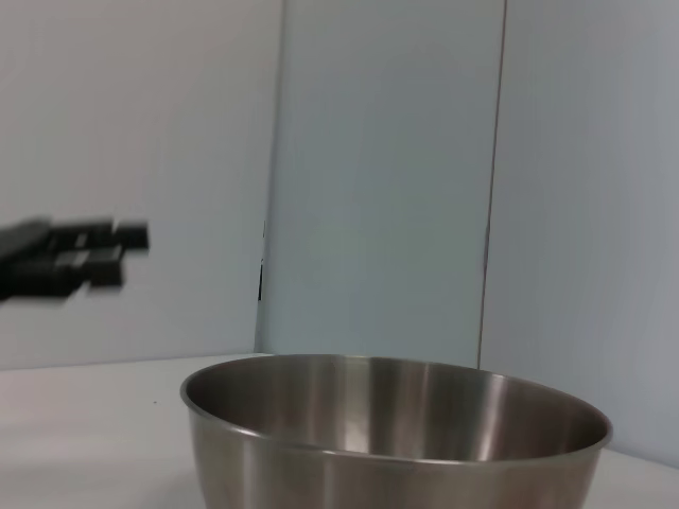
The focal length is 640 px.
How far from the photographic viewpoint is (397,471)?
250mm

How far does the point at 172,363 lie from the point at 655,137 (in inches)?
24.52

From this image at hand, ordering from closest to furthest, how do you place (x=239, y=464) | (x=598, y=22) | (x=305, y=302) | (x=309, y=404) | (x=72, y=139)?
(x=239, y=464)
(x=309, y=404)
(x=598, y=22)
(x=72, y=139)
(x=305, y=302)

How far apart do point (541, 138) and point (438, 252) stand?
17.2 centimetres

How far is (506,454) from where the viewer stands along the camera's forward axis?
1.299 feet

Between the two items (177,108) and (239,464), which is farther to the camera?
(177,108)

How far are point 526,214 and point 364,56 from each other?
0.31 metres

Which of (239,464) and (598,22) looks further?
(598,22)

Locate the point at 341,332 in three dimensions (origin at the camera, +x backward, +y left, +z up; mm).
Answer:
(-853, 8, -102)

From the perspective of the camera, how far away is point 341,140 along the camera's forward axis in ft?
2.82

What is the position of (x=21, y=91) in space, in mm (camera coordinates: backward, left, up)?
(-720, 360, 183)

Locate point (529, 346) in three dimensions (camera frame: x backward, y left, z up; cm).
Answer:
(-67.2, -19.1, -9.4)

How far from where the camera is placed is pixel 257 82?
35.93 inches

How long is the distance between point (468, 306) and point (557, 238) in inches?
5.07

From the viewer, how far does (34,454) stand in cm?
46.3

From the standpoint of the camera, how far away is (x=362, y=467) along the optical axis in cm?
25.2

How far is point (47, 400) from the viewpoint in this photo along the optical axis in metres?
0.62

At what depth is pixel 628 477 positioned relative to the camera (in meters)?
0.53

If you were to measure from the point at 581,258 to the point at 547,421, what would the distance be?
11.62 inches

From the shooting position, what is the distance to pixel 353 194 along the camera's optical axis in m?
0.84

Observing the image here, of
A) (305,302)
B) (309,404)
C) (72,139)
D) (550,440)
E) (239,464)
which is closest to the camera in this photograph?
(239,464)

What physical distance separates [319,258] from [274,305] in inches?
4.71
